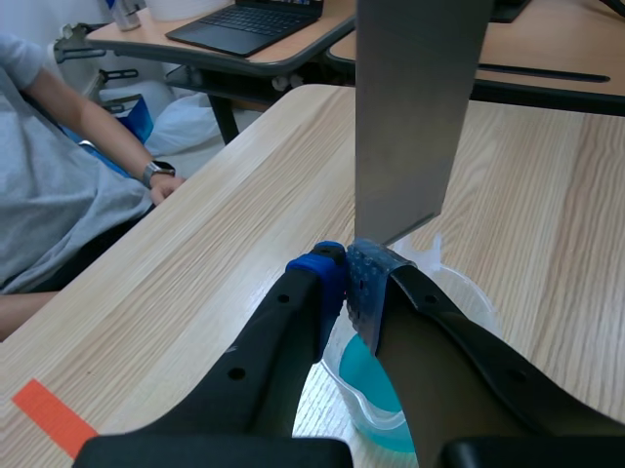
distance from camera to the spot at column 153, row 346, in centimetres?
31.5
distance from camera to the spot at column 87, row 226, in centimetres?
59.6
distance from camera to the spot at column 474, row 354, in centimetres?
7.0
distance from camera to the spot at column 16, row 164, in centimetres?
56.4
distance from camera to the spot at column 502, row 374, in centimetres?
6.6
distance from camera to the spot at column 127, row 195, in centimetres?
68.4
